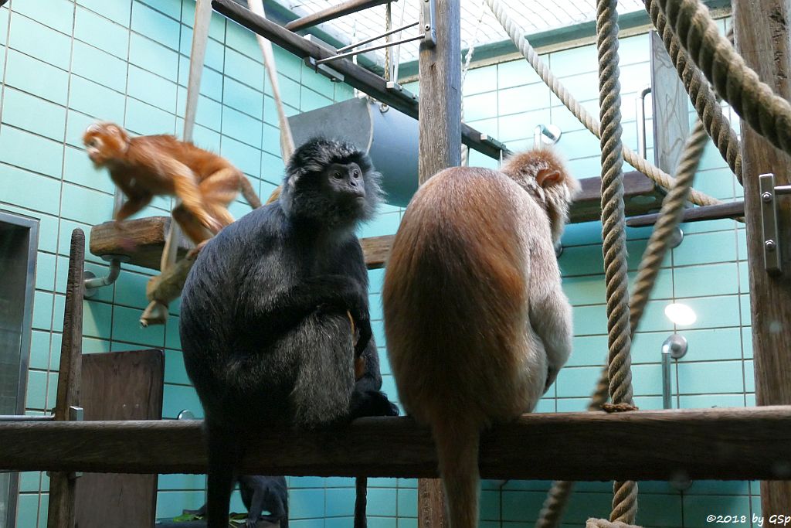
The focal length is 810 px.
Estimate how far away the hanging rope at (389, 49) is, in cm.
383.7
